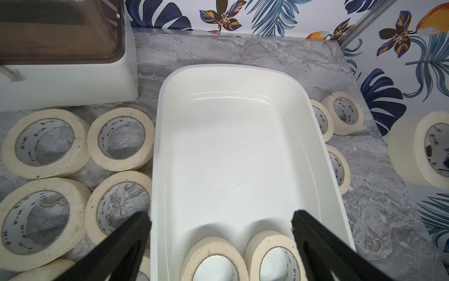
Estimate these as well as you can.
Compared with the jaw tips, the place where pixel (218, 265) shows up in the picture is lower.
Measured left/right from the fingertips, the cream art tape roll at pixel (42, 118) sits 316 mm left.
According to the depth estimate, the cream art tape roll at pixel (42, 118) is 278 mm from the camera.
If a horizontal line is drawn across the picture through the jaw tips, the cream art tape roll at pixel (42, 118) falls above it.
